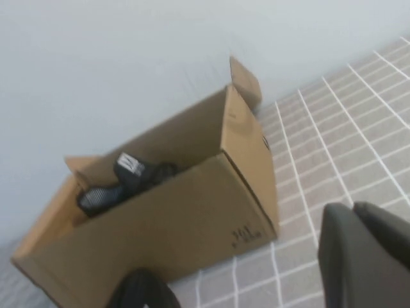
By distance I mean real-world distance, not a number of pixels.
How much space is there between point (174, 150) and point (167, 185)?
219 millimetres

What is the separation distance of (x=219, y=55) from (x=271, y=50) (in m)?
0.097

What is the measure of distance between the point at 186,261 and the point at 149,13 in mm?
458

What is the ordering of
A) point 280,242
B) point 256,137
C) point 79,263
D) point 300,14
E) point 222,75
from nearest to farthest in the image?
point 280,242 < point 79,263 < point 256,137 < point 300,14 < point 222,75

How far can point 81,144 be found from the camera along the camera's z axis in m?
0.850

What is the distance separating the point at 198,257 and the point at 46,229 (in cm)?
24.3

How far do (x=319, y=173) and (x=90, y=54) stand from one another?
1.616 feet

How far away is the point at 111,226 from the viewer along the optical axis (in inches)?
17.42

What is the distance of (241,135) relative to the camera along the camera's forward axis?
1.551 feet

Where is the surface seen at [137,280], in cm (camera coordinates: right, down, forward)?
(-7.3, 14.3, 45.5)

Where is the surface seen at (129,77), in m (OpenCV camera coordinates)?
(-0.139, -0.162, 0.764)

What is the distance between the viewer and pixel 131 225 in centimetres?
44.0

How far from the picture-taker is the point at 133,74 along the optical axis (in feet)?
2.493

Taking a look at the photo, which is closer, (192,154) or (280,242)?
(280,242)

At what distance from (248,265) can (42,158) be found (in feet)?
2.010

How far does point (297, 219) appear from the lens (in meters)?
0.446

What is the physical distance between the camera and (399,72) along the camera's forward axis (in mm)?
595

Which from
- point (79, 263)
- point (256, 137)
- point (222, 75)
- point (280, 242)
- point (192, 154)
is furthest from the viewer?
point (222, 75)

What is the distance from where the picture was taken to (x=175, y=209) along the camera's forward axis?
42.2cm

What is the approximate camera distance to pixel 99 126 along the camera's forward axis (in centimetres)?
82.6

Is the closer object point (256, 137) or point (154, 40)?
point (256, 137)

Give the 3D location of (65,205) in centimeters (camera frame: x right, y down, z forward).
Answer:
(-21.2, 7.5, 61.3)

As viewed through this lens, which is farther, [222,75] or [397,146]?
[222,75]
